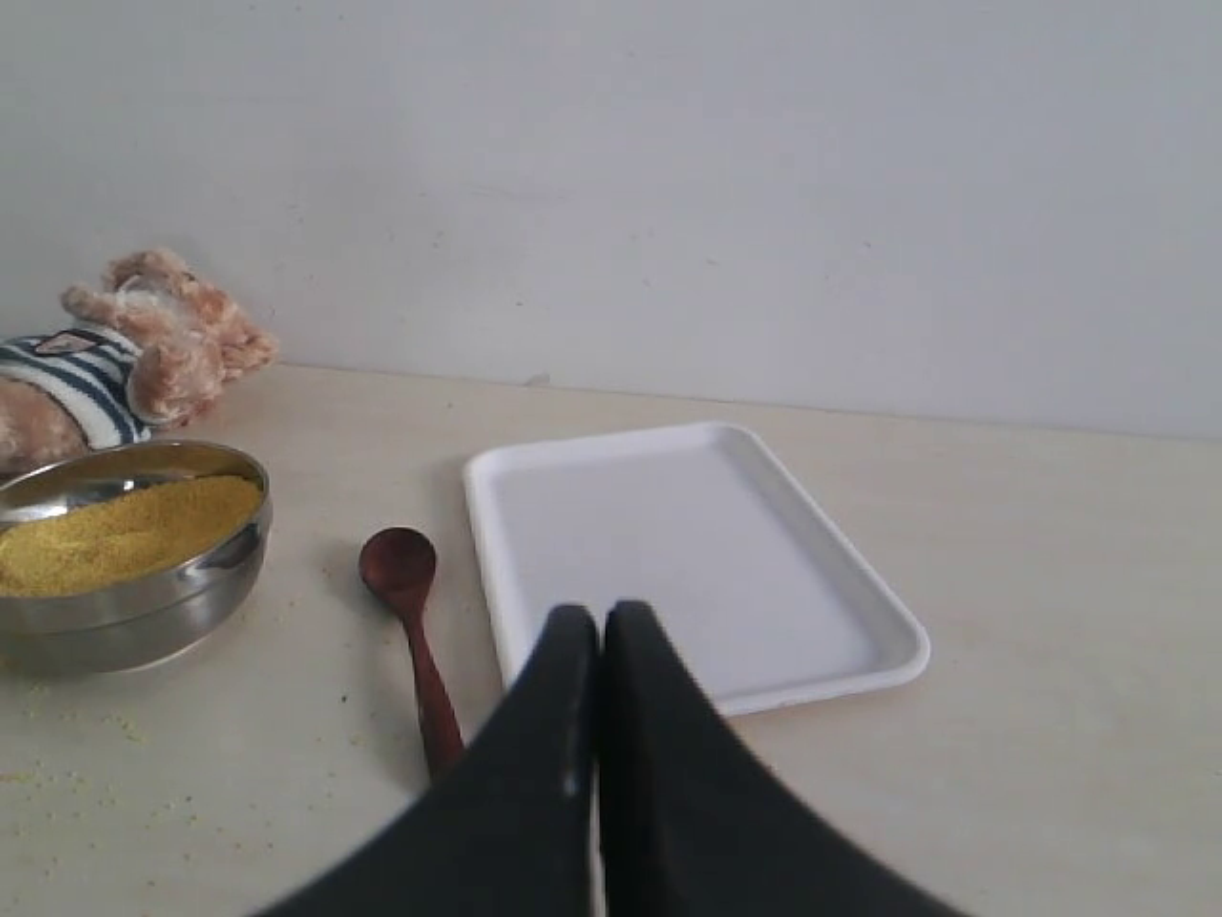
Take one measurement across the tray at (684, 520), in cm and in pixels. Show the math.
Actual size ~ 20.0 cm
Opposite edges: (487, 596), (855, 552)
Size in pixels = sqrt((855 - 487)**2 + (596 - 552)**2) = 371 px
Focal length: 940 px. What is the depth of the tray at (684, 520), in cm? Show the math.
Distance = focal length * actual size / size in pixels = 940 * 20.0 / 371 = 50.7 cm
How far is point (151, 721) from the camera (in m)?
0.414
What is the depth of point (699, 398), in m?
0.718
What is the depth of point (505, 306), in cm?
71.7
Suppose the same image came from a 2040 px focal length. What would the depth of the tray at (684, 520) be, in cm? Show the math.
Distance = focal length * actual size / size in pixels = 2040 * 20.0 / 371 = 110.0 cm
